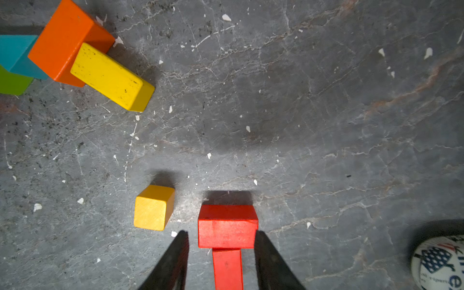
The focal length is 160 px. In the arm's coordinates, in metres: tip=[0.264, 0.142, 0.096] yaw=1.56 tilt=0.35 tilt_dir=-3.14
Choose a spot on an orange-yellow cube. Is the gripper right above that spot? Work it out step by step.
Orange-yellow cube: at (153, 207)
Going straight down, the gripper lands at: (226, 184)
Offset right in the picture ≈ -0.069 m
Offset up in the picture ≈ -0.011 m
Picture right, in the arm's axes = (cos(yaw), sin(yaw)) = (cos(1.56), sin(1.56)) = (0.011, 1.000)
Picture up, in the arm's axes = (-sin(yaw), cos(yaw)) = (-1.000, 0.011)
Move = offset right × picture right + offset up × picture up = -0.069 × (0.011, 1.000) + (-0.011) × (-1.000, 0.011) = (0.010, -0.069) m
Target = tip + move = (0.264, 0.142) + (0.010, -0.069) = (0.274, 0.073) m
Distance to move = √(0.010² + (-0.069)²) = 0.070 m
Lined up (within 0.02 m)? 0.070 ≥ 0.02, so no
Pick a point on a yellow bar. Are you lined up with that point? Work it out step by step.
Yellow bar: at (110, 76)
Going straight down, the gripper lands at: (226, 184)
Offset right in the picture ≈ -0.100 m
Offset up in the picture ≈ 0.100 m
Picture right, in the arm's axes = (cos(yaw), sin(yaw)) = (cos(1.56), sin(1.56)) = (0.011, 1.000)
Picture up, in the arm's axes = (-sin(yaw), cos(yaw)) = (-1.000, 0.011)
Move = offset right × picture right + offset up × picture up = -0.100 × (0.011, 1.000) + 0.100 × (-1.000, 0.011) = (-0.101, -0.099) m
Target = tip + move = (0.264, 0.142) + (-0.101, -0.099) = (0.163, 0.043) m
Distance to move = √((-0.101)² + (-0.099)²) = 0.141 m
Lined up (within 0.02 m)? 0.141 ≥ 0.02, so no
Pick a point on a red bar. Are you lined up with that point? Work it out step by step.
Red bar: at (227, 268)
Going straight down, the gripper lands at: (226, 184)
Offset right in the picture ≈ 0.002 m
Offset up in the picture ≈ -0.074 m
Picture right, in the arm's axes = (cos(yaw), sin(yaw)) = (cos(1.56), sin(1.56)) = (0.011, 1.000)
Picture up, in the arm's axes = (-sin(yaw), cos(yaw)) = (-1.000, 0.011)
Move = offset right × picture right + offset up × picture up = 0.002 × (0.011, 1.000) + (-0.074) × (-1.000, 0.011) = (0.074, 0.001) m
Target = tip + move = (0.264, 0.142) + (0.074, 0.001) = (0.338, 0.143) m
Distance to move = √(0.074² + 0.001²) = 0.074 m
Lined up (within 0.02 m)? 0.074 ≥ 0.02, so no
